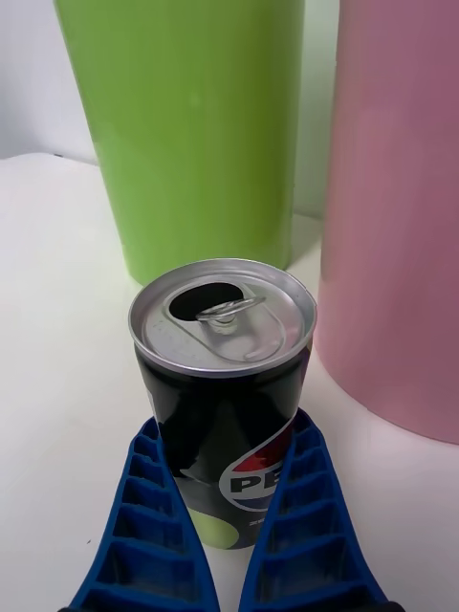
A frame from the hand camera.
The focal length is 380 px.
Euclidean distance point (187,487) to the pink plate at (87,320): Pink plate not visible.
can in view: True.
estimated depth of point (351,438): 7.6 inches.
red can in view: False.
